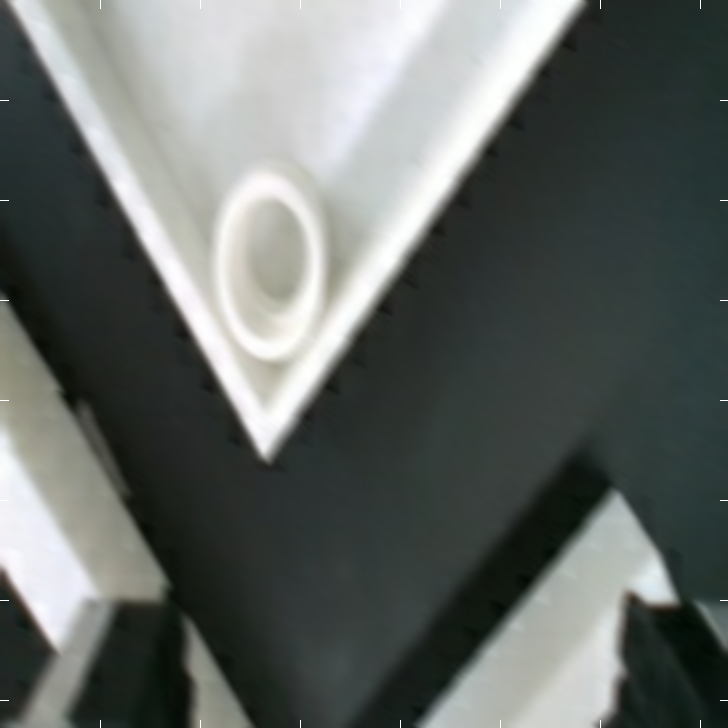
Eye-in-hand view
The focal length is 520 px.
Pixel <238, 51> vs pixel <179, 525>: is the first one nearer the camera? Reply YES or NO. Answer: YES
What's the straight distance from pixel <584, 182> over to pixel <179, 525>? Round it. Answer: 16 centimetres
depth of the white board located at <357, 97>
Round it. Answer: 17 centimetres
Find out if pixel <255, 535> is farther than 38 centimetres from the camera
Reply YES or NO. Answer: NO
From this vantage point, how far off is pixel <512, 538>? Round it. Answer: 21 centimetres
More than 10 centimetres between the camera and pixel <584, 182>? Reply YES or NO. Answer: YES
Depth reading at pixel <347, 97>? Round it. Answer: 17 centimetres
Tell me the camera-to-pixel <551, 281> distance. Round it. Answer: 19 centimetres
